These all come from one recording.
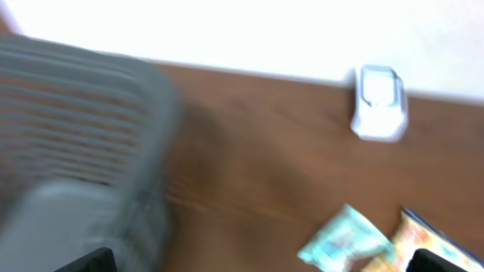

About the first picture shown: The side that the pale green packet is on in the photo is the right.
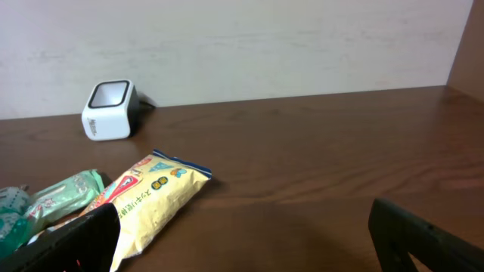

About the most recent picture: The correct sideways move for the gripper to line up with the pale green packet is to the left.
